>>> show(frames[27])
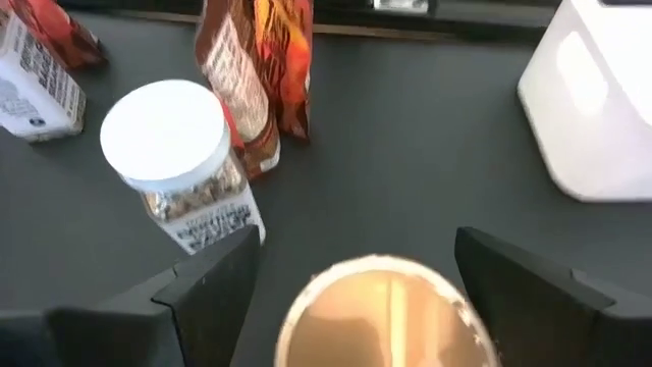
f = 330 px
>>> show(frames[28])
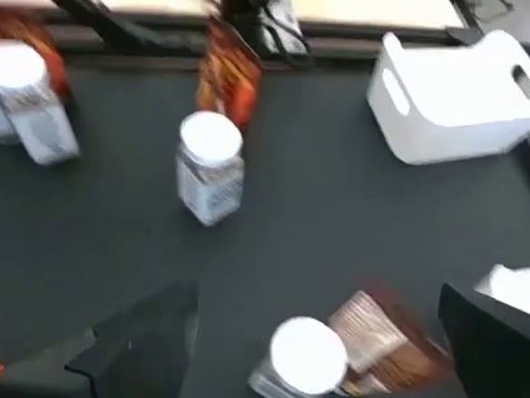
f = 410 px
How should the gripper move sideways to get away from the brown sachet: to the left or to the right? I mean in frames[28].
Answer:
left
